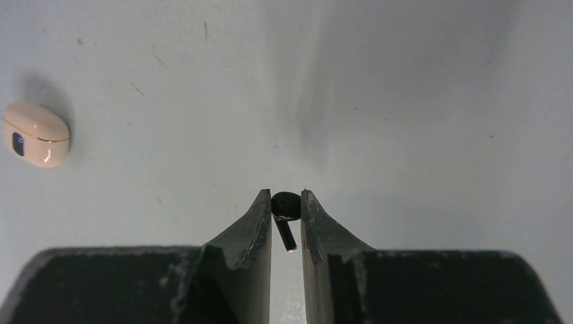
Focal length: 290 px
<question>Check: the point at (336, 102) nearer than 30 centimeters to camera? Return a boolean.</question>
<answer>true</answer>
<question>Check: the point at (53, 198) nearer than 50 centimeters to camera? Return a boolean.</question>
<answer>true</answer>
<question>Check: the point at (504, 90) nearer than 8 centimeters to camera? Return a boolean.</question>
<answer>false</answer>
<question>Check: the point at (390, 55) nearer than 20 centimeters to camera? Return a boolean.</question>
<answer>true</answer>
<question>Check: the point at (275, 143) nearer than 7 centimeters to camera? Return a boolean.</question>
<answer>false</answer>
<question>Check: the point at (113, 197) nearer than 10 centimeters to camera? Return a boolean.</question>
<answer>false</answer>
